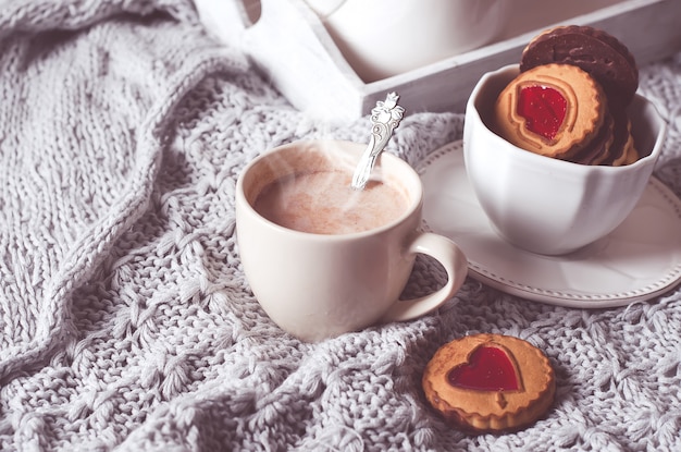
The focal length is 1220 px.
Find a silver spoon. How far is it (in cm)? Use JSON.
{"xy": [379, 136], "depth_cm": 62.3}
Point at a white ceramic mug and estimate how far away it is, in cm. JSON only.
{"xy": [336, 260], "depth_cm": 58.2}
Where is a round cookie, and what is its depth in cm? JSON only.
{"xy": [490, 382], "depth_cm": 58.8}
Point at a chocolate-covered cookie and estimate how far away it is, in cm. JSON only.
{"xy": [587, 58], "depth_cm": 64.3}
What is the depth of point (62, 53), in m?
0.820
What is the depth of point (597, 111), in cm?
62.3
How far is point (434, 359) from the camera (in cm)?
60.9
